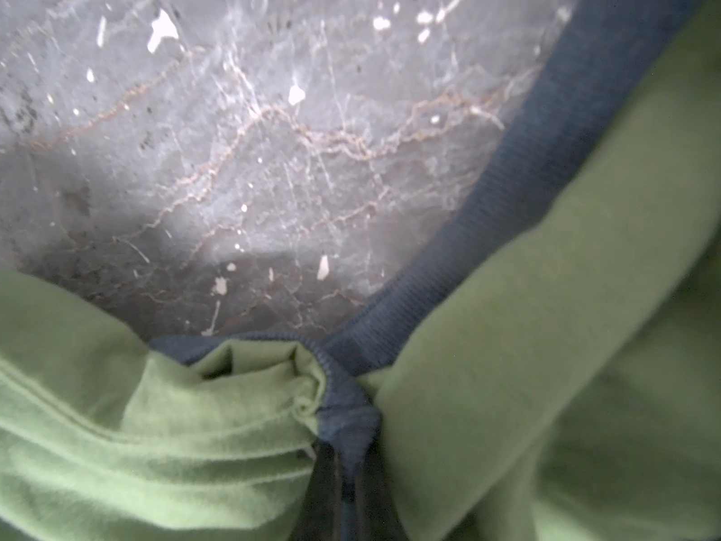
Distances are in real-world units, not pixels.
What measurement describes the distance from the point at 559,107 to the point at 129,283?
0.141 m

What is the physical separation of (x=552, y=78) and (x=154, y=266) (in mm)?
127

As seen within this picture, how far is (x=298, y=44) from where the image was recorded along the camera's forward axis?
0.080m

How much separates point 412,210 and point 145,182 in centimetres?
8.7

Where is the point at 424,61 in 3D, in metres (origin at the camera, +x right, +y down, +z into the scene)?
(0.016, -0.048, 0.075)

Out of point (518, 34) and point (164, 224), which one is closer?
point (518, 34)

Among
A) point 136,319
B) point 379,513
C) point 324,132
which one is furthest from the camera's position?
point 136,319

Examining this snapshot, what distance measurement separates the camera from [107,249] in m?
0.107

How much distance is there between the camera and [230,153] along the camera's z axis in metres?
0.090

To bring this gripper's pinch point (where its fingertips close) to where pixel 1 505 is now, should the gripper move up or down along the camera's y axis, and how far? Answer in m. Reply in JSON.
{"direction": "down", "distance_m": 0.024}

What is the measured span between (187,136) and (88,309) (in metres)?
0.073

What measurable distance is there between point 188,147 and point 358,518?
0.104 m

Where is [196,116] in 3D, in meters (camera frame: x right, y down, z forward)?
(-0.050, -0.043, 0.090)

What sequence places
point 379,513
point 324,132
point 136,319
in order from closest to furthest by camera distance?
point 379,513, point 324,132, point 136,319

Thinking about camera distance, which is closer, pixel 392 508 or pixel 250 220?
pixel 392 508

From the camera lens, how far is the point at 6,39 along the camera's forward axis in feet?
0.329

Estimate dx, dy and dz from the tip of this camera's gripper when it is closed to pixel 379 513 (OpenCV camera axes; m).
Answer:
(0.007, -0.004, -0.033)

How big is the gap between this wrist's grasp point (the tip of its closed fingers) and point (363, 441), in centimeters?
0.9

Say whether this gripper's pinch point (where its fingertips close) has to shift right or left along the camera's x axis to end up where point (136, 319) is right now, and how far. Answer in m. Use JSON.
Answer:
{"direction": "left", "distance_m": 0.080}

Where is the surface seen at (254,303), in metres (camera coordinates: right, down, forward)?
(-0.035, 0.010, 0.098)

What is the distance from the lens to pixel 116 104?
95 mm

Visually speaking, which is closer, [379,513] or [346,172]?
[379,513]

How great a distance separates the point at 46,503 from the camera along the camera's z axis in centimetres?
9.9

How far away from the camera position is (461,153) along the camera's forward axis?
0.077m

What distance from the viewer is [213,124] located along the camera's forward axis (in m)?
0.090

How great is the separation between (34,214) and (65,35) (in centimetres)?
6.1

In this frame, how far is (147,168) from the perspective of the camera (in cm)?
9.7
